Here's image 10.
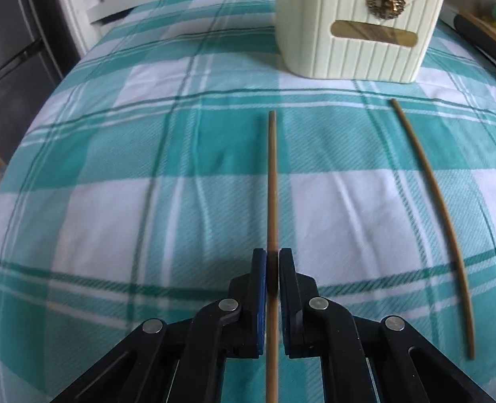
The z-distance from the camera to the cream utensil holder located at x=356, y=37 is 17.3cm.
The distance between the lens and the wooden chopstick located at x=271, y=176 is 15.8cm.
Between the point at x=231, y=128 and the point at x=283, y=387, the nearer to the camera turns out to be the point at x=283, y=387.
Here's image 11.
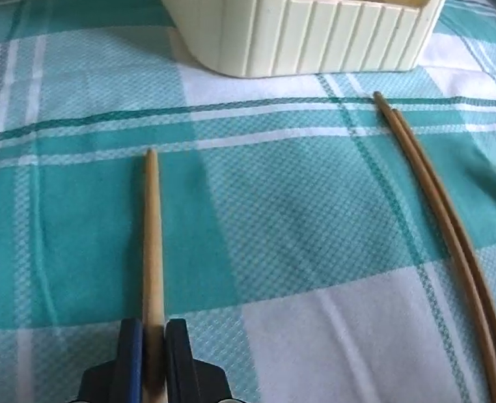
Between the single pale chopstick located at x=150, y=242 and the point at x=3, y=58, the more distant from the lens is the point at x=3, y=58.
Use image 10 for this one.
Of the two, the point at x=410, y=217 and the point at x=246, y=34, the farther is the point at x=246, y=34.
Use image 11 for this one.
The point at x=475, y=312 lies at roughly 14.8cm from the camera.
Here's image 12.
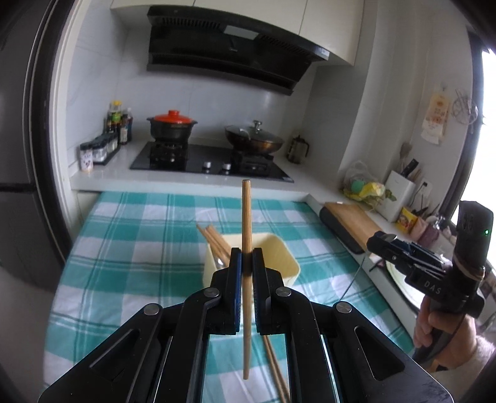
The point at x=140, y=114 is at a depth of 96.4cm.
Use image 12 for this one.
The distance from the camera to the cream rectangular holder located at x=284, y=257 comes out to 39.5cm.
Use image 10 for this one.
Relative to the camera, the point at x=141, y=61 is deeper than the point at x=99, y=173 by 9.4cm.
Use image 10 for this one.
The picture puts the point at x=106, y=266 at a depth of 13.8cm.
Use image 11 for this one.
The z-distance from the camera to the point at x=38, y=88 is 18.0cm.
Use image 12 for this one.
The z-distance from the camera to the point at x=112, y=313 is 26.9cm.
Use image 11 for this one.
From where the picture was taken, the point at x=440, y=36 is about 29.3cm away.
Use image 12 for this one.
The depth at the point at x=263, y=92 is 112.3cm.
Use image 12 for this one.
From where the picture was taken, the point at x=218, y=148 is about 114.6cm away.
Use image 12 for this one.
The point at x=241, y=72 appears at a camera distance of 94.2cm.
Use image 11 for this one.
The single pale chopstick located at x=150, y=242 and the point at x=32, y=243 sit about 4.5cm from each other.
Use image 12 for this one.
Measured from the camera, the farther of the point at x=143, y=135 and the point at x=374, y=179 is the point at x=143, y=135.
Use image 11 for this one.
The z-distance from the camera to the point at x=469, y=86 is 25.7cm.
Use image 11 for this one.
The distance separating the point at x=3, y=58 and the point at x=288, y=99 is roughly 16.2cm.
